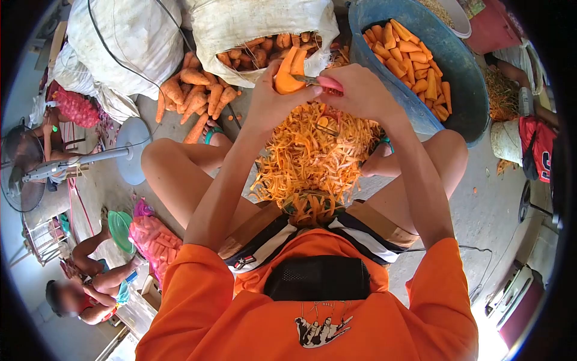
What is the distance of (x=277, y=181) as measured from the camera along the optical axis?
77.4cm

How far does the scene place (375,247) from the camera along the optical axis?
1.141 feet

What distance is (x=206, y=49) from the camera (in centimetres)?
49.3

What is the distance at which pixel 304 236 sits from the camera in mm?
397

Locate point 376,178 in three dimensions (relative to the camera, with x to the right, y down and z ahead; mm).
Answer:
(429, -12, 764)

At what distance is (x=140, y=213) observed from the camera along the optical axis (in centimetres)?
88.6

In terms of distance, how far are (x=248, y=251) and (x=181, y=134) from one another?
29.04 inches

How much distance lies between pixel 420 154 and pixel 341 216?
0.897 ft

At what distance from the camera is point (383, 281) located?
32.8 centimetres

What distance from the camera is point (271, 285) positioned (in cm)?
33.5

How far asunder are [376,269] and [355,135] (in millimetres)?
483

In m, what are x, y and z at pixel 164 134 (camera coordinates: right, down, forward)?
(-0.626, -0.248, 0.832)

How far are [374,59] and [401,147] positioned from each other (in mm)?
346

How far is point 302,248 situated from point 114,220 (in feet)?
4.744

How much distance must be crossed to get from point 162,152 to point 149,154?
35 mm

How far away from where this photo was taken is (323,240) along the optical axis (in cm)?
37.7

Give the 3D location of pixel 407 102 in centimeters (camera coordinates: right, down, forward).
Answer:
(43.6, -27.1, 49.5)

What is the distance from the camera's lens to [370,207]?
0.390m
